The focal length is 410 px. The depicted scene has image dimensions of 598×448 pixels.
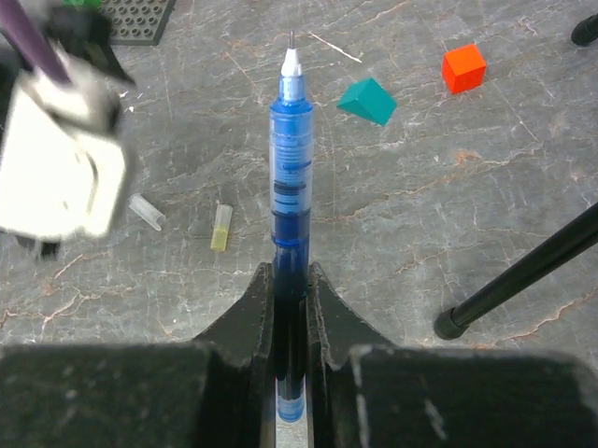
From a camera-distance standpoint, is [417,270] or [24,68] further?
[417,270]

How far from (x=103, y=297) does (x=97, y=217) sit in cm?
22.3

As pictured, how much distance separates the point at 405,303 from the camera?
0.297 m

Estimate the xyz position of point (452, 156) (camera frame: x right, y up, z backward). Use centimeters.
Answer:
(12.4, 5.5, -32.7)

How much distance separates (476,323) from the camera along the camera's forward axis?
28.3 centimetres

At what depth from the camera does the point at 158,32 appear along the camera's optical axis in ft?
1.461

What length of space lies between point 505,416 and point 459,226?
0.296m

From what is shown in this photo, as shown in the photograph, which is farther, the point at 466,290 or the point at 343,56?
the point at 343,56

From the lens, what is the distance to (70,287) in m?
0.366

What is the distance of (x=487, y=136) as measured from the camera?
326 mm

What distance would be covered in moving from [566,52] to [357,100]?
179 millimetres

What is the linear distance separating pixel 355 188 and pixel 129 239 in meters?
0.210

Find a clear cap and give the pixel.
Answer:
(146, 211)

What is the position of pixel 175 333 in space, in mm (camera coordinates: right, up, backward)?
(-101, -90, -329)

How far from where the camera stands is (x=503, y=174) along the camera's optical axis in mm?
313

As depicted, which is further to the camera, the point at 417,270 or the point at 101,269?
the point at 101,269

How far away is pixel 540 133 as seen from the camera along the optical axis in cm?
31.7

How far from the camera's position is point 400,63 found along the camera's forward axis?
368 mm

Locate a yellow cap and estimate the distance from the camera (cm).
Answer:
(223, 227), 34.3 cm

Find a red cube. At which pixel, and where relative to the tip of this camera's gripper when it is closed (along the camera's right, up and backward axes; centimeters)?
(463, 68), offset (13.5, 14.2, -17.5)

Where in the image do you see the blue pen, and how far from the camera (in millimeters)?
[291,159], 86 millimeters
